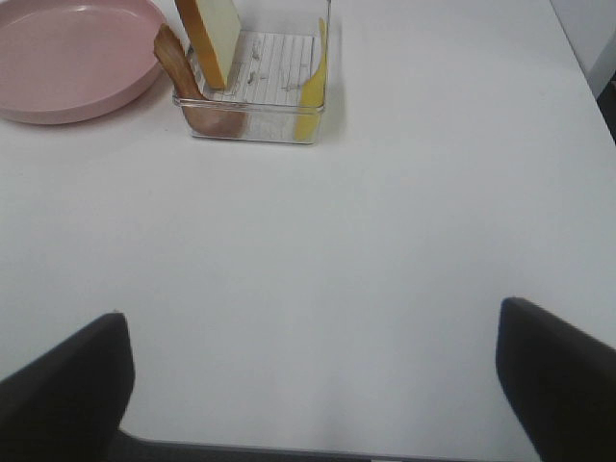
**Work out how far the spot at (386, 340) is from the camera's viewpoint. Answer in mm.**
Somewhere near 342 mm.

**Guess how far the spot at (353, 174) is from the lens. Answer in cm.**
That's 43.2 cm.

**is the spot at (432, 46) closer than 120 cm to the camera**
yep

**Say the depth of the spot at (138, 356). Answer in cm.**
Looks like 33.0 cm.

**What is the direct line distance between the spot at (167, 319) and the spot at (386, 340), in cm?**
approx 15.7 cm

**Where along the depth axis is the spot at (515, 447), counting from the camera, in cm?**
Looks like 30.4 cm.

